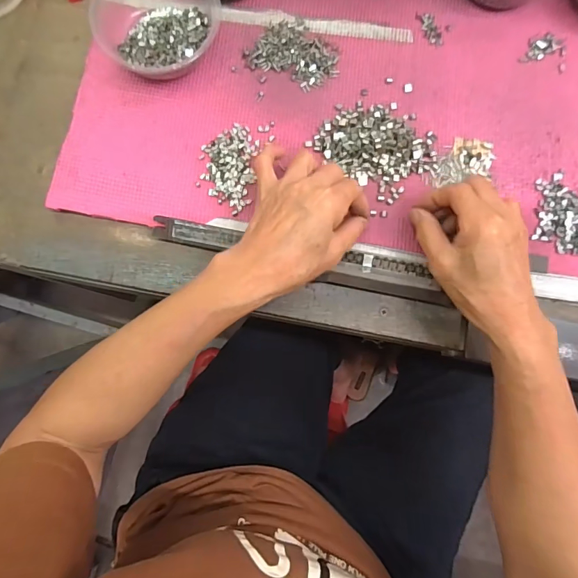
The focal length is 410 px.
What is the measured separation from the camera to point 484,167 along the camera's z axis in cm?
39.5

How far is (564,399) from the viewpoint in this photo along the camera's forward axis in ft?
1.053

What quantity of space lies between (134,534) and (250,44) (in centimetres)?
51.4

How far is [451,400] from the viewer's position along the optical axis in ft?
1.773

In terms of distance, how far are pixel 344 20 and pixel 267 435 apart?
1.573 ft

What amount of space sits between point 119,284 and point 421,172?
11.81 inches

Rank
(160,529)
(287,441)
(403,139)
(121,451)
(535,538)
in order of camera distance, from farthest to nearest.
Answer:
(121,451) > (287,441) > (160,529) > (403,139) > (535,538)

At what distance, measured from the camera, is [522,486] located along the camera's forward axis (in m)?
0.329

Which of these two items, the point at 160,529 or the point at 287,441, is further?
the point at 287,441

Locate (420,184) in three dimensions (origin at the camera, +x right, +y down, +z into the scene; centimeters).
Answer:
(12.0, -9.8, 39.0)

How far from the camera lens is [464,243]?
318mm

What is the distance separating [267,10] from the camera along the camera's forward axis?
0.399 metres

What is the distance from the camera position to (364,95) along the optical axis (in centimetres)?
39.6

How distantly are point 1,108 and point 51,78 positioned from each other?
0.058 metres

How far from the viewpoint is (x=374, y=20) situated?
409 mm

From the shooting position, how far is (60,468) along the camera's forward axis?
0.891ft

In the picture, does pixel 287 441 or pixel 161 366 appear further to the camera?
pixel 287 441

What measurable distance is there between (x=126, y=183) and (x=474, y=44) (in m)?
0.366

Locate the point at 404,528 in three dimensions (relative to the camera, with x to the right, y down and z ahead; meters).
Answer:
(0.129, 0.272, 0.501)

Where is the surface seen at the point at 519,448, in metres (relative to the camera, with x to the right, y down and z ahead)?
(0.167, 0.115, 0.327)

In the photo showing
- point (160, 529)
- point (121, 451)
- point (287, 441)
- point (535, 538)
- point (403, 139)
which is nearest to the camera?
point (535, 538)

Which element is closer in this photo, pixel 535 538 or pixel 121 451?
pixel 535 538

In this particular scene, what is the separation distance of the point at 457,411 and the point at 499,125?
334 mm
